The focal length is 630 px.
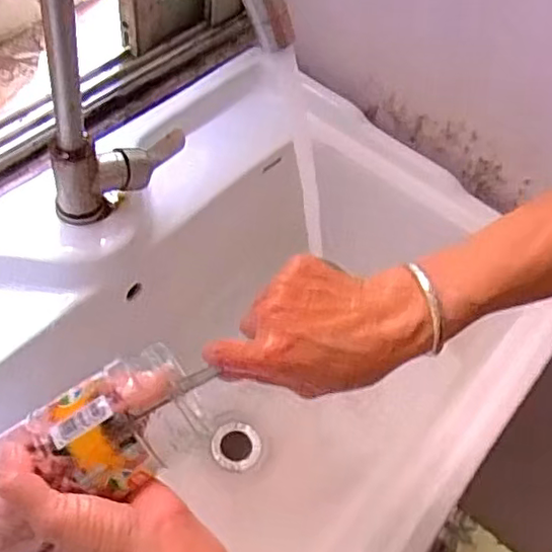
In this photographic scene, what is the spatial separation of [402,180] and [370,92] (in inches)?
4.85

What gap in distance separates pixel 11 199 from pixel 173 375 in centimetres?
32.5

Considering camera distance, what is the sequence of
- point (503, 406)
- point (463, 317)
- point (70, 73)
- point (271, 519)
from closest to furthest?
point (463, 317)
point (70, 73)
point (503, 406)
point (271, 519)

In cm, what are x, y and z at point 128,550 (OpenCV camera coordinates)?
(-8.3, 15.4, 35.5)

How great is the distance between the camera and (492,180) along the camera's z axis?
75.2cm

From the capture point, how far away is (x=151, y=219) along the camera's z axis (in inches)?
25.52

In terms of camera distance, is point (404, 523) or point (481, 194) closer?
point (404, 523)

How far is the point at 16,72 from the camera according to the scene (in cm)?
75.4

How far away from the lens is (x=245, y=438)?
0.753 meters

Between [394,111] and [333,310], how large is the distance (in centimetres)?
48.8

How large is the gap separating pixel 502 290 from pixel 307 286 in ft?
0.364

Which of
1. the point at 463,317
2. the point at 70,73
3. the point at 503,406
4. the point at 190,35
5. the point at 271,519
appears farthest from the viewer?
the point at 190,35

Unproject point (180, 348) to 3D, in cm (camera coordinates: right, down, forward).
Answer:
(-14.1, 10.7, 93.4)

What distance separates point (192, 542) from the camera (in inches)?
14.47

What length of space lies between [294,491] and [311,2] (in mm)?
579

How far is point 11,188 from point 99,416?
0.337 m

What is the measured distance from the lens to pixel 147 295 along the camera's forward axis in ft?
2.924

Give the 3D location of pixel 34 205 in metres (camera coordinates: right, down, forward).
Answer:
(-0.239, -0.070, 0.623)

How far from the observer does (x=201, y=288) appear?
2.987 feet

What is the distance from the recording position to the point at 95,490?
0.379 m

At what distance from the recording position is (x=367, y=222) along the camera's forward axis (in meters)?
0.836

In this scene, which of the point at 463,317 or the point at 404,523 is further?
the point at 404,523

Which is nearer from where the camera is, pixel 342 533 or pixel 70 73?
pixel 70 73
